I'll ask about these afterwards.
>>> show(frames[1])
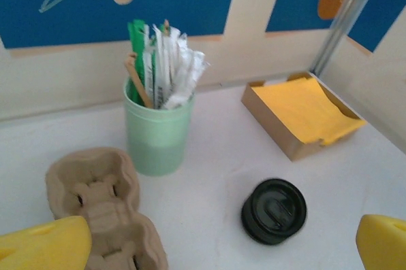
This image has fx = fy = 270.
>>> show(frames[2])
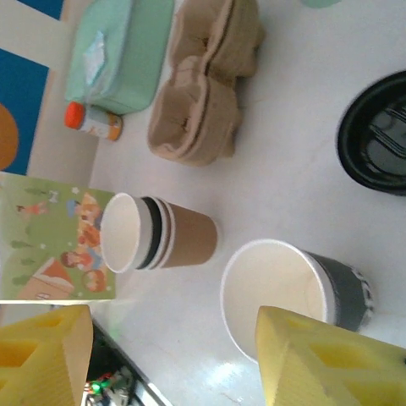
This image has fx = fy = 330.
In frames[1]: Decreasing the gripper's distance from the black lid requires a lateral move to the right.
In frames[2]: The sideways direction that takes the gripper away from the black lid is left.
